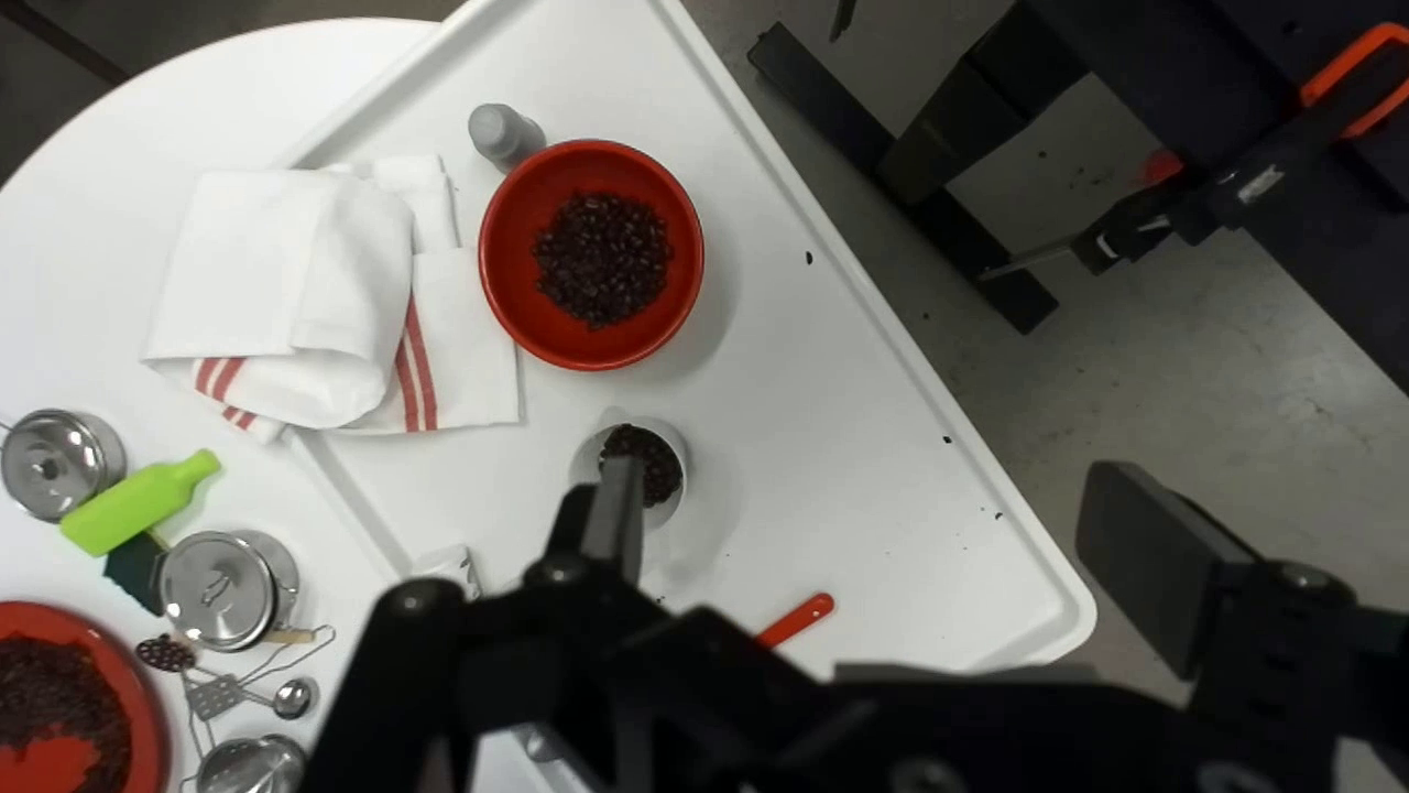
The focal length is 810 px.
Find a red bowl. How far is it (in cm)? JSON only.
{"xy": [509, 254], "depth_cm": 61.4}
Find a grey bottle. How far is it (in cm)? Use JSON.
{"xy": [506, 133], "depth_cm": 58.7}
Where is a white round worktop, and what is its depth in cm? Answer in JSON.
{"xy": [105, 209], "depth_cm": 67.6}
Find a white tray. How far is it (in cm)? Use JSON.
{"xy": [838, 362], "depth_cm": 61.9}
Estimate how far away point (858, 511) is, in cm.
62.8
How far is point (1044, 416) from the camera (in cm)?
135.0
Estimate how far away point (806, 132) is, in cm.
135.6
